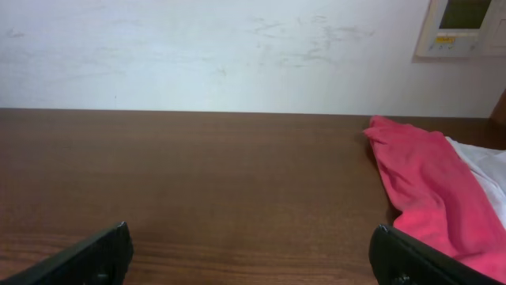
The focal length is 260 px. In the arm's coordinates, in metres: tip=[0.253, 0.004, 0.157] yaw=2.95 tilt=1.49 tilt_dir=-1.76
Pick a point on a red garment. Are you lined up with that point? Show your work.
Red garment: at (448, 218)
Where the gripper would land if it went straight down: below the picture
Offset right in the picture: about 0.242 m
Offset up in the picture: about 0.162 m
Picture right, in the arm's axes = (cos(yaw), sin(yaw)) = (cos(2.95), sin(2.95)) = (-0.982, 0.190)
Picture up, in the arm's axes = (-sin(yaw), cos(yaw)) = (-0.190, -0.982)
Move = offset right * picture right + offset up * picture up = 0.242 * (-0.982, 0.190) + 0.162 * (-0.190, -0.982) = (-0.268, -0.113) m
Goal = tip + move = (0.253, 0.004) + (-0.268, -0.113) = (-0.015, -0.109) m
Distance to move = sqrt((-0.268)^2 + (-0.113)^2) = 0.291 m
Lined up (within 0.02 m)? 0.291 >= 0.02, so no
